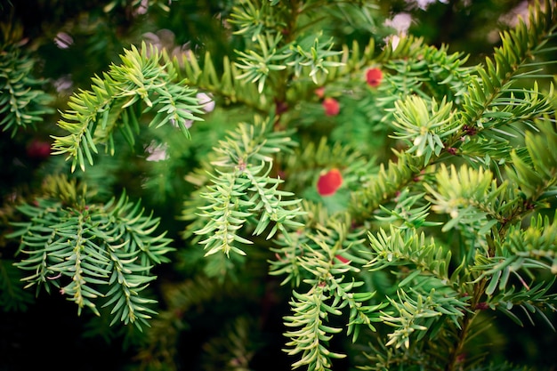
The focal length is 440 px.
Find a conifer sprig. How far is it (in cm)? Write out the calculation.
Position in the image: (92, 254)
Opposite edges: (14, 223), (153, 278)
Apparent size = sqrt((153 - 14)^2 + (278 - 223)^2) = 149 px
Physical size: about 10.0 cm
Distance from the camera = focal length * physical size / apparent size = 440 * 10.0 / 149 = 29.5 cm
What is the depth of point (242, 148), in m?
0.319
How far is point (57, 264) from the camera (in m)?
0.270
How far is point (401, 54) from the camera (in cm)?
32.7
